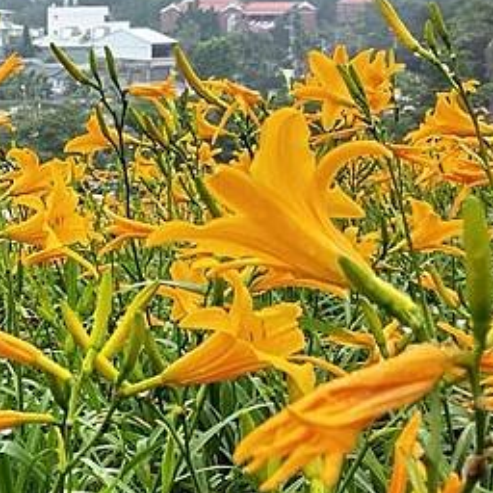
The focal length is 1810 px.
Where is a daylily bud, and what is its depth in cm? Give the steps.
Pixel: (478, 270)
Edges: (472, 197), (482, 349)
Span in the image = sqrt((482 - 472)^2 + (349 - 197)^2) = 152 px
Physical span ≈ 6.6 cm
Depth = focal length * physical span / span in the image = 1810 * 6.6 / 152 = 78.6 cm
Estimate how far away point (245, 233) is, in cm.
83.3
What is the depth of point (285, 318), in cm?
91.1
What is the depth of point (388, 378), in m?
0.775
